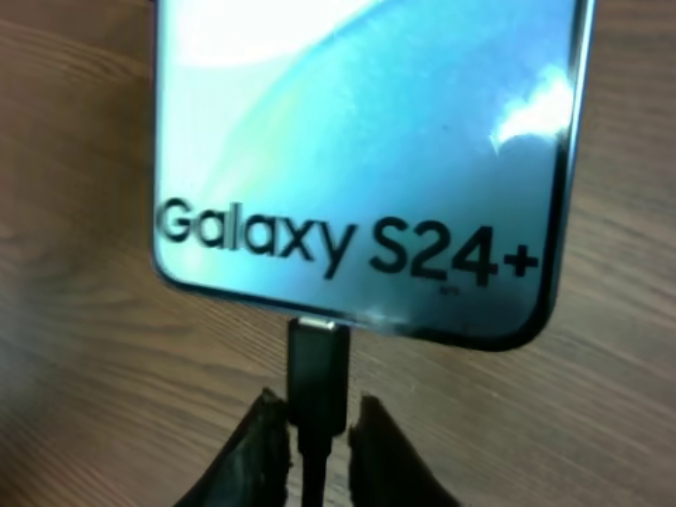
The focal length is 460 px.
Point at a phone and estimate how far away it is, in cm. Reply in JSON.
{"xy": [366, 119], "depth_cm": 7.2}
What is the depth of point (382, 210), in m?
0.072
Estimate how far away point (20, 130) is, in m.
0.380
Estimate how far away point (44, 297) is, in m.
0.347
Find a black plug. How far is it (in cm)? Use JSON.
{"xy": [316, 337], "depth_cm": 8.4}
